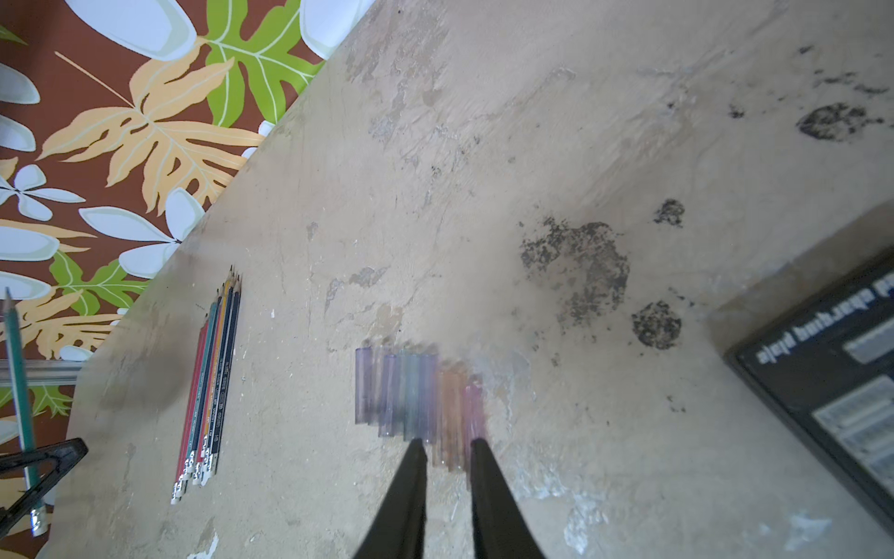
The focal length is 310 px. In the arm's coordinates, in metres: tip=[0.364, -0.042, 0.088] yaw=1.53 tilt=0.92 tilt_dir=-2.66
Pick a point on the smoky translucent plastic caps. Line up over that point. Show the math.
Smoky translucent plastic caps: at (412, 388)
Spot straight below the gripper: (530, 428)
Gap right in the picture ≈ -0.072 m
Gap up in the picture ≈ 0.016 m
Picture right, in the arm's axes = (cos(yaw), sin(yaw)) = (cos(1.53), sin(1.53)) = (0.041, 0.999)
Picture up, in the arm's axes = (-sin(yaw), cos(yaw)) = (-0.999, 0.041)
Move = gap right × picture right + gap up × picture up = -0.072 × (0.041, 0.999) + 0.016 × (-0.999, 0.041) = (-0.019, -0.071) m
Target = tip + move = (0.364, -0.042) + (-0.019, -0.071) = (0.345, -0.113) m
Length of the move = √((-0.019)² + (-0.071)²) = 0.073 m
Already lined up (within 0.02 m)? 0.073 ≥ 0.02, so no
